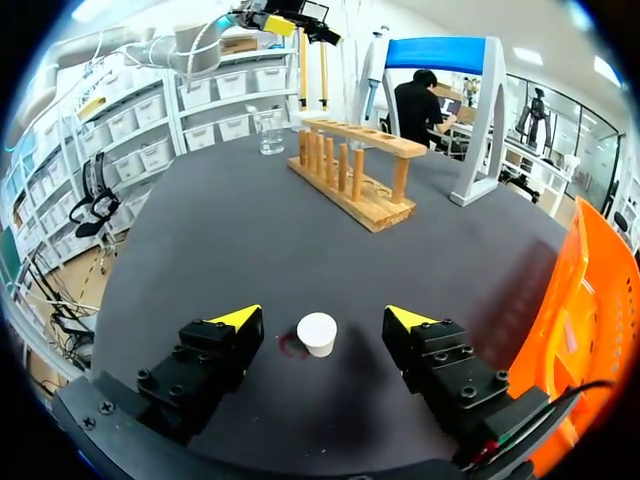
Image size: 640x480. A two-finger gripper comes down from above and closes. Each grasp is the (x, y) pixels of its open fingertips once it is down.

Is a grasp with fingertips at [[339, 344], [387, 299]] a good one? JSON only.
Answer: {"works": false, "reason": "finger_hits_object"}

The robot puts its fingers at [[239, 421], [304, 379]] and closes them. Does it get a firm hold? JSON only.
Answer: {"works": false, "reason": "misses"}

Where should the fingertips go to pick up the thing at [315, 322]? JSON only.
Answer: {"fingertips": [[284, 346], [352, 336]]}

